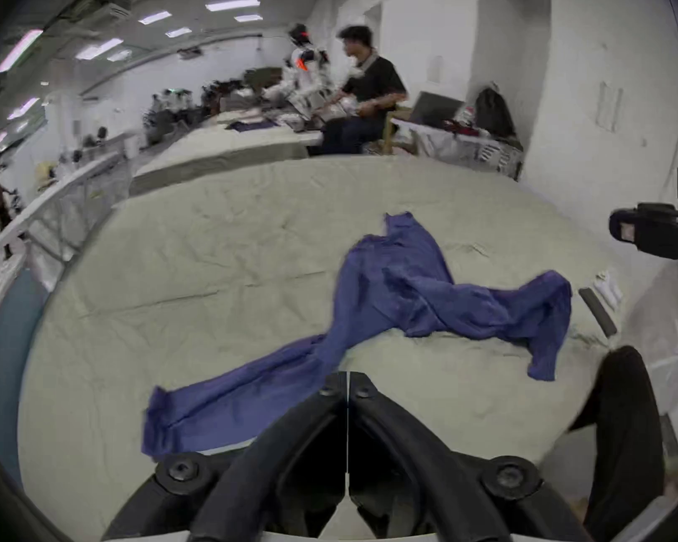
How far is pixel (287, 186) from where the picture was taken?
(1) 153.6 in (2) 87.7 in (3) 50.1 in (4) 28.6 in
4
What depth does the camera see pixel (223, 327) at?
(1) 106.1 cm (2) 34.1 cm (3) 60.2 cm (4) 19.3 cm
2
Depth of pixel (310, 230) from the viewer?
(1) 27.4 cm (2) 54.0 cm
2
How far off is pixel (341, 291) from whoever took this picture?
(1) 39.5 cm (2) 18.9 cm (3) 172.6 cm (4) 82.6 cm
1
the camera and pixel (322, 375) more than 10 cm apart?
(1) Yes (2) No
1
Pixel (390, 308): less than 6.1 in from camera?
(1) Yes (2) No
2
